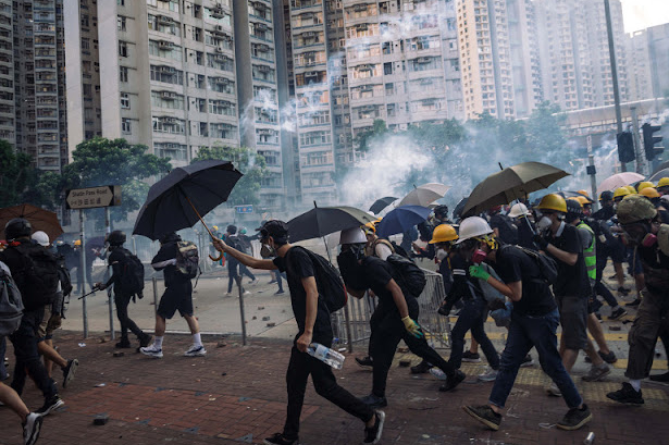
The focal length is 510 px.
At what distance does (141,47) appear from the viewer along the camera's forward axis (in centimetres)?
5400

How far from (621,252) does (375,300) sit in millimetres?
4933

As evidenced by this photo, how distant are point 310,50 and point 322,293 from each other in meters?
67.8

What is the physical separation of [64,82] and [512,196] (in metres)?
81.4

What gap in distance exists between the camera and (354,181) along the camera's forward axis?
187ft

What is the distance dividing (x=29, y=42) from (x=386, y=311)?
3612 inches

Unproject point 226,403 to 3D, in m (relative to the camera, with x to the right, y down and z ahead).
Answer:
(-1.13, 1.89, 5.31)

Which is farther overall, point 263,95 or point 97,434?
point 263,95

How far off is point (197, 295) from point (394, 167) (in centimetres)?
3664

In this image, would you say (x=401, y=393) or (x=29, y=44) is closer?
(x=401, y=393)

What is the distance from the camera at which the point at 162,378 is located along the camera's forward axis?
6.43 metres

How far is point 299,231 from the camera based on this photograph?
5830 mm

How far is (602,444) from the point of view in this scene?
3.83 metres

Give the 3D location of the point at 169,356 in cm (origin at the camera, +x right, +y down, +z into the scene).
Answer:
(-247, 200, 756)

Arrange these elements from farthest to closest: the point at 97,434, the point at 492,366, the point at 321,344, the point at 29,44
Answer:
the point at 29,44 > the point at 492,366 > the point at 97,434 > the point at 321,344

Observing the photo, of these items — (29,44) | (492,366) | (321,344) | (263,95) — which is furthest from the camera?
(29,44)

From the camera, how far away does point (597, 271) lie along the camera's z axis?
26.4 ft

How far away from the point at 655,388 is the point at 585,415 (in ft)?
4.39

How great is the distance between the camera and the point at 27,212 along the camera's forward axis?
860cm

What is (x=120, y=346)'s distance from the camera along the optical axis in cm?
821

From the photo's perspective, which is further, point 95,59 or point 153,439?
point 95,59

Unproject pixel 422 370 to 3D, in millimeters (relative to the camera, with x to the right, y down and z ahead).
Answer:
(1019, 1710, 5881)

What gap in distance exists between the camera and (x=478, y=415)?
413 cm
